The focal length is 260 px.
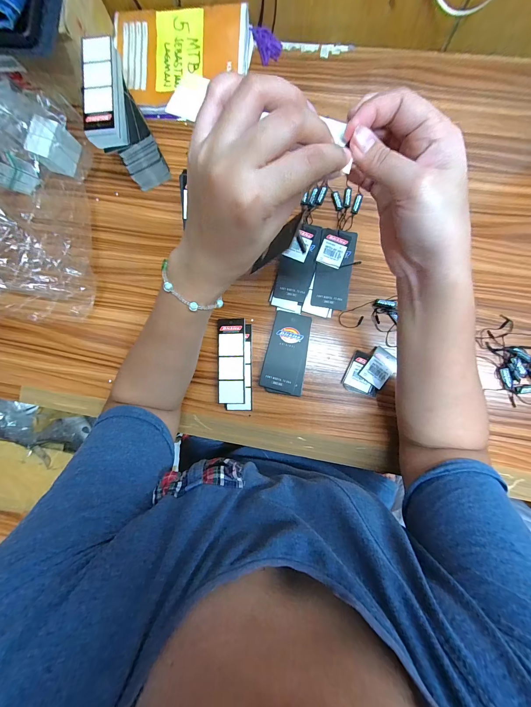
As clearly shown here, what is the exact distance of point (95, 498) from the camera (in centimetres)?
19.2

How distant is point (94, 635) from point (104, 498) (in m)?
0.081

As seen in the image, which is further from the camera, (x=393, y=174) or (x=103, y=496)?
(x=103, y=496)

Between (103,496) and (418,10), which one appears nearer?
(103,496)

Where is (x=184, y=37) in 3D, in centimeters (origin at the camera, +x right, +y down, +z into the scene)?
(-12.0, -47.1, 39.4)

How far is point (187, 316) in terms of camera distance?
222 mm

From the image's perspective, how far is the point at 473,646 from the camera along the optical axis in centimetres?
13.8

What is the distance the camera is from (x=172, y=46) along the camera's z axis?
0.396m

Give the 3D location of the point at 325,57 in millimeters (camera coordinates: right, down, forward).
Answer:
(90, -448, 400)

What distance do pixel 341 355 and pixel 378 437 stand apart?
0.123 m

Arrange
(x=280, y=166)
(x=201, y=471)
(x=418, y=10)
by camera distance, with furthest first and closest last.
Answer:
1. (x=418, y=10)
2. (x=201, y=471)
3. (x=280, y=166)

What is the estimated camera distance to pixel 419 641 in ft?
0.473

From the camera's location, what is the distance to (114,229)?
0.416 metres

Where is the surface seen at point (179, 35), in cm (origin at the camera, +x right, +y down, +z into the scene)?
(-12.7, -47.4, 39.3)

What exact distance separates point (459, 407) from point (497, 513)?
8.5 centimetres

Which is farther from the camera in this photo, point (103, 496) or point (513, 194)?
point (513, 194)

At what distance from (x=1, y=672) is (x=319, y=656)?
145 mm

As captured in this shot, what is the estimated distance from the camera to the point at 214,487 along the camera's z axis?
23.5 cm

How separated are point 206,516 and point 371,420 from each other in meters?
0.252

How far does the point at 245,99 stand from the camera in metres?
0.134

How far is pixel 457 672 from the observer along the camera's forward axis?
131 mm

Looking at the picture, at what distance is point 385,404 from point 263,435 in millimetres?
174

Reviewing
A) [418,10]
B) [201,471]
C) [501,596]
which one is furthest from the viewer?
[418,10]
